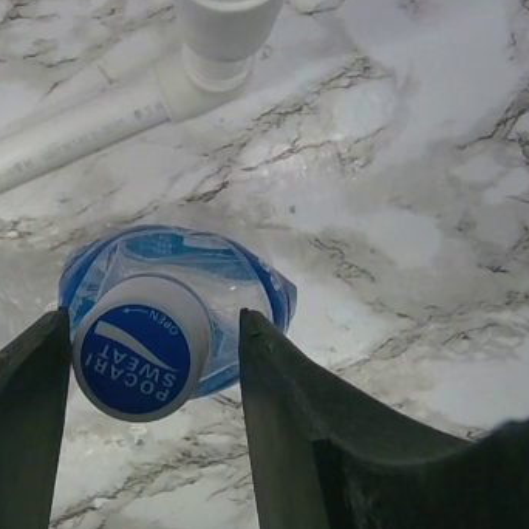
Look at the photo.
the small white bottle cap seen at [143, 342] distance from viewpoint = 13.1 centimetres
